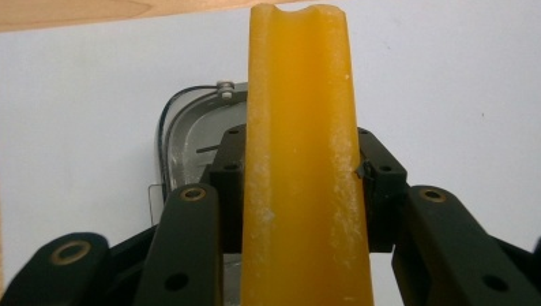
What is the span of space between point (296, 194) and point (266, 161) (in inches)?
0.48

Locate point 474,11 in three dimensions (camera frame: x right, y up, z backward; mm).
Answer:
(192, 133, -273)

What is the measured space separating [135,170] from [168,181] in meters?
0.044

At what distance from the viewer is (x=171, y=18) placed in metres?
0.219

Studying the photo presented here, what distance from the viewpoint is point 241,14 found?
0.230m

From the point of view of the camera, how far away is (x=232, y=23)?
0.227 m

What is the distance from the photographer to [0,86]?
7.33 inches

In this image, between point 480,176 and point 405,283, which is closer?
point 405,283

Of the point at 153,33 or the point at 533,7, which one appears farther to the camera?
the point at 533,7

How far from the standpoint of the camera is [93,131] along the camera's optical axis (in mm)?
189

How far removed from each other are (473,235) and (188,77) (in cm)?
19.4

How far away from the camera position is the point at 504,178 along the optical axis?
0.237 m

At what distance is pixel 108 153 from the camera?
0.617ft

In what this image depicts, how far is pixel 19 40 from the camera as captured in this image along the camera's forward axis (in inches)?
7.66

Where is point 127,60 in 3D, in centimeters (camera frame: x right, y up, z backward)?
(-9.8, 6.3, -20.5)

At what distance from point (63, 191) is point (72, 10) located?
138 millimetres

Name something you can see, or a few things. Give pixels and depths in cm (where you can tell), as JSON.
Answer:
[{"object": "orange block", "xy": [301, 161], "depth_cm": 8.2}, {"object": "clear lidded container", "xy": [194, 133]}]

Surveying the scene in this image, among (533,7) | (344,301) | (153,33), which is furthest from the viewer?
(533,7)
